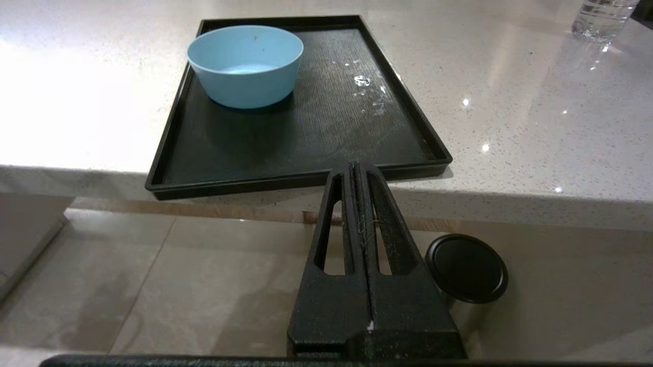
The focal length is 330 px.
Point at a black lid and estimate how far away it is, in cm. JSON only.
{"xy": [467, 267], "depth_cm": 83.7}
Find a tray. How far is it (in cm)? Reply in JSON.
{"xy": [306, 138], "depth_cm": 30.9}
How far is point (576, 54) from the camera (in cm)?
47.0
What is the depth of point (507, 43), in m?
0.493
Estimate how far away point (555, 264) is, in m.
0.680
